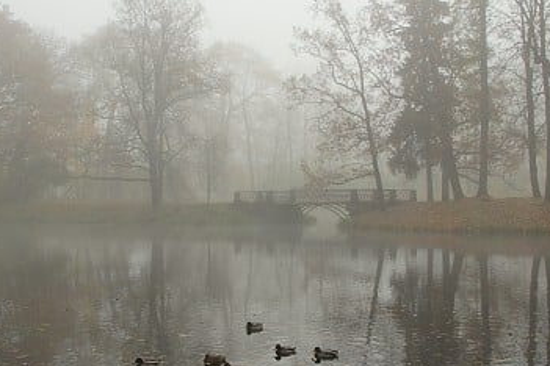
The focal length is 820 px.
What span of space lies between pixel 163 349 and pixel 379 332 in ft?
11.3

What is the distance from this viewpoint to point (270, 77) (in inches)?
2943

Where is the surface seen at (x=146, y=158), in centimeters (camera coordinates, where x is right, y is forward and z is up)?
(-824, 5255, 157)

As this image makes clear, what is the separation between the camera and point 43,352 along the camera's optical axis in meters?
12.0

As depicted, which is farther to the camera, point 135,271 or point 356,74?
point 356,74

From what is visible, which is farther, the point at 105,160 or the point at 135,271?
the point at 105,160

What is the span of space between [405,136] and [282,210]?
420 inches

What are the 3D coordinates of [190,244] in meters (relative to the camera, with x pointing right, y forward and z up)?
(-3.47, 33.65, -2.52)

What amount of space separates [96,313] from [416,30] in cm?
2942

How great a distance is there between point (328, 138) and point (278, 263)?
19.5 m

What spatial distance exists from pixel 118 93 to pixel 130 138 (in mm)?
4447

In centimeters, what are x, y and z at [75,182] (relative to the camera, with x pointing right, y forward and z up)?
(-1491, 6139, 8)

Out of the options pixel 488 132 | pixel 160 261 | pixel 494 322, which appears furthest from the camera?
pixel 488 132

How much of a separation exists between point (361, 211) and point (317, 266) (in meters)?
20.8

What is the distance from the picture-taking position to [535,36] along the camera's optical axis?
3564 centimetres

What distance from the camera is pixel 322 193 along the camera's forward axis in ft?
153

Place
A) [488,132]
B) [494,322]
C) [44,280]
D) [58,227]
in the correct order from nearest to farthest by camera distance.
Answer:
[494,322] → [44,280] → [488,132] → [58,227]

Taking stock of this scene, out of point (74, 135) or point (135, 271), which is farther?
point (74, 135)

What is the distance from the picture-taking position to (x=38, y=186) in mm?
54637

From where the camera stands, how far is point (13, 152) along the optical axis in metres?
52.9

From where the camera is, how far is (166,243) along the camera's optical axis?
1355 inches

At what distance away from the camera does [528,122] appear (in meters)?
38.2

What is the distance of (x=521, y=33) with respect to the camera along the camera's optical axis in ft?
121
